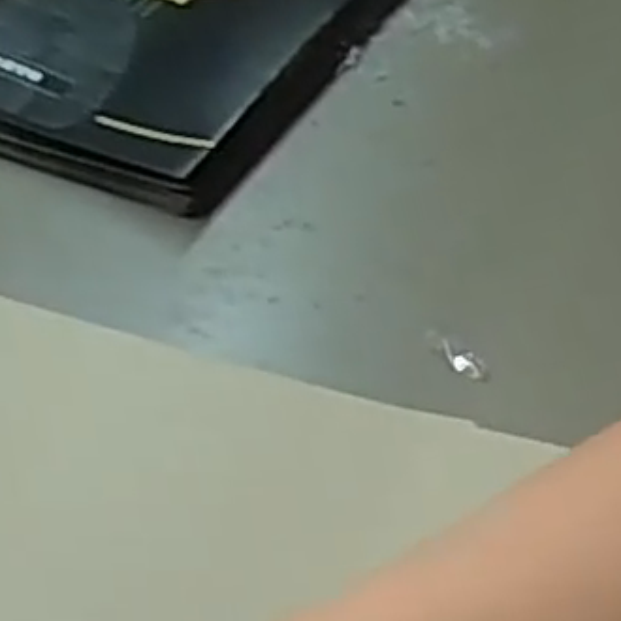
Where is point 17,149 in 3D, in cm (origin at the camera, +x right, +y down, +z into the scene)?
(-16.9, -9.3, 73.4)

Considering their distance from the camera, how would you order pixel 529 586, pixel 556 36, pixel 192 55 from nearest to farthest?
pixel 529 586 → pixel 192 55 → pixel 556 36

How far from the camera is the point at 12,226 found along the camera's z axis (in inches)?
27.94

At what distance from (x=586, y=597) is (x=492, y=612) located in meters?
0.025

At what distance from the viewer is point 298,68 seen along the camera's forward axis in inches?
30.30

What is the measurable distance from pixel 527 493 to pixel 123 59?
0.531 m

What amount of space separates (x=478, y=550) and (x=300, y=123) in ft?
1.545

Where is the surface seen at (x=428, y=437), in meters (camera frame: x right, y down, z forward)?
(0.054, 0.058, 0.563)

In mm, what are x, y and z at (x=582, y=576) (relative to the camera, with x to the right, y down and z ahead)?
(69, 68, 313)

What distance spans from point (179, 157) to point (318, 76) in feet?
0.387

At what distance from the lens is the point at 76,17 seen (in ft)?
2.664

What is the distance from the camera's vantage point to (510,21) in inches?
35.50

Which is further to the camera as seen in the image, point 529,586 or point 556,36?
point 556,36

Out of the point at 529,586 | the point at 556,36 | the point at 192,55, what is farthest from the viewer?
the point at 556,36

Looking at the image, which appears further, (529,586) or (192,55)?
(192,55)

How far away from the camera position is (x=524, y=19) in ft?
2.978

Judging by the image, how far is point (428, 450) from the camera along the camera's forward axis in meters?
0.563

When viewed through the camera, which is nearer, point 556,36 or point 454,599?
point 454,599

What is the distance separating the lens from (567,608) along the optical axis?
1.033 ft

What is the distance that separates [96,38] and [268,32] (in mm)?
120

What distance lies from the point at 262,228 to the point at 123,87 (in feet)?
0.454

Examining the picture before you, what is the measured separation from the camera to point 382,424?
566 mm

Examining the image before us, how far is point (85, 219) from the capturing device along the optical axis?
71.4 centimetres
